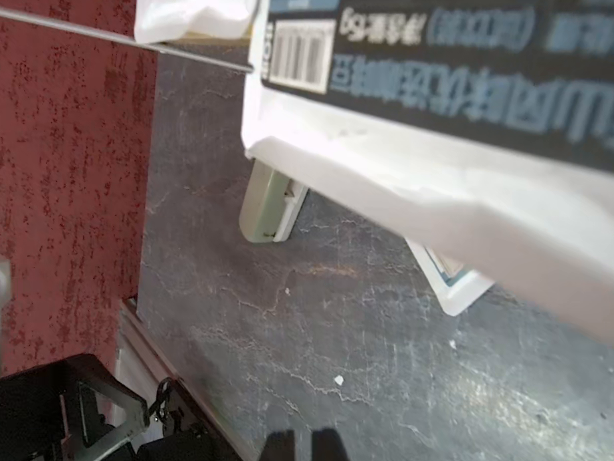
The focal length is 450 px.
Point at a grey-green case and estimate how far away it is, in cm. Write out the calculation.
Pixel: (270, 198)
Edge pixels: (243, 197), (296, 218)
Apparent size = sqrt((296 - 243)**2 + (218 - 197)**2) = 57 px
True size ~ 4.5 cm
Depth = focal length * true size / apparent size = 450 * 4.5 / 57 = 35.5 cm
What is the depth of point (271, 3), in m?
0.10
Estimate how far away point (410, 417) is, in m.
0.28
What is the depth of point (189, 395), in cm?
51.2
